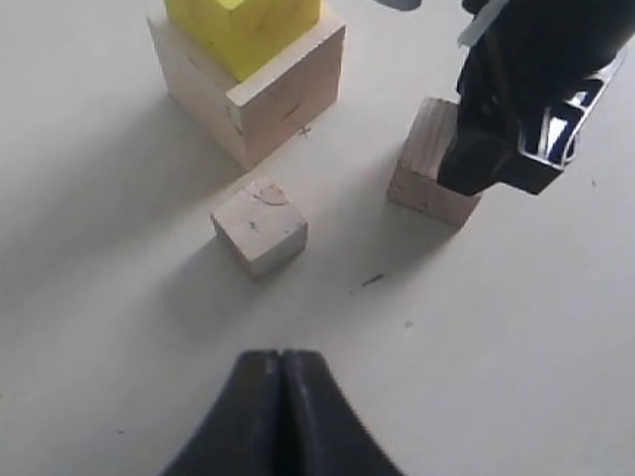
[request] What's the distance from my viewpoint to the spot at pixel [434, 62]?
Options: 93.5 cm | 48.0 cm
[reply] 48.0 cm
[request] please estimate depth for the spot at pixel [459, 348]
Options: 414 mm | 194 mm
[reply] 414 mm
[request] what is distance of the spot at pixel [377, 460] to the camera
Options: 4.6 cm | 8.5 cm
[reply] 8.5 cm
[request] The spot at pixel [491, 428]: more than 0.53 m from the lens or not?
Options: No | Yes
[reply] No
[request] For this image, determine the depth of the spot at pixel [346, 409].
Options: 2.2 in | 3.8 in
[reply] 3.8 in
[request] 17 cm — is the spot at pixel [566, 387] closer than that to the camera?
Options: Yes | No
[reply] No
